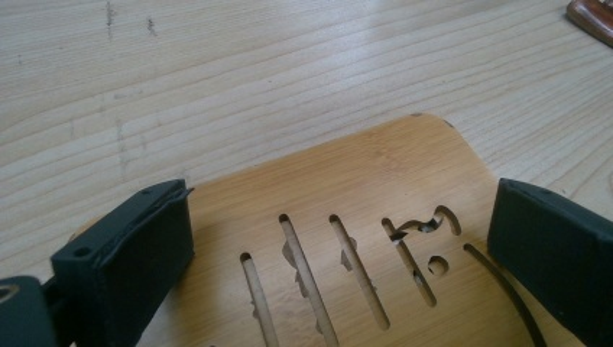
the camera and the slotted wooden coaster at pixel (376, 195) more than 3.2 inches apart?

Yes

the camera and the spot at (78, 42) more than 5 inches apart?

Yes

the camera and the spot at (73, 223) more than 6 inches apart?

No

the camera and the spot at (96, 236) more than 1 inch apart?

Yes

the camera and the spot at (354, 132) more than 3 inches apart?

Yes

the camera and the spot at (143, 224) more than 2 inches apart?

Yes

